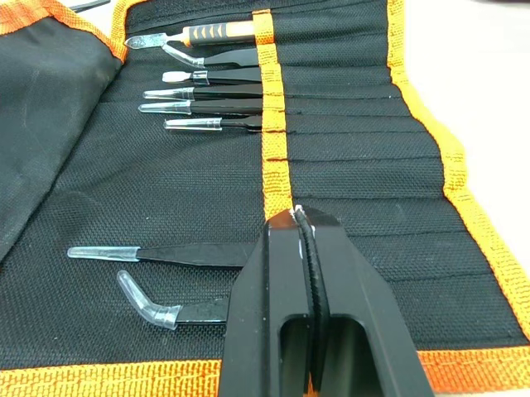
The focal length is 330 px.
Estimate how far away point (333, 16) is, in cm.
17.4
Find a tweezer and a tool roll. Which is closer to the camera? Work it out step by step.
Tweezer: pixel (249, 74), depth ≈ 16.7 cm
Tool roll: pixel (94, 174), depth ≈ 13.2 cm
Compare the depths: 13.2 < 16.7
Closer: tool roll
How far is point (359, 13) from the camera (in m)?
0.17
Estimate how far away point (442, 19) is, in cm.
21.1
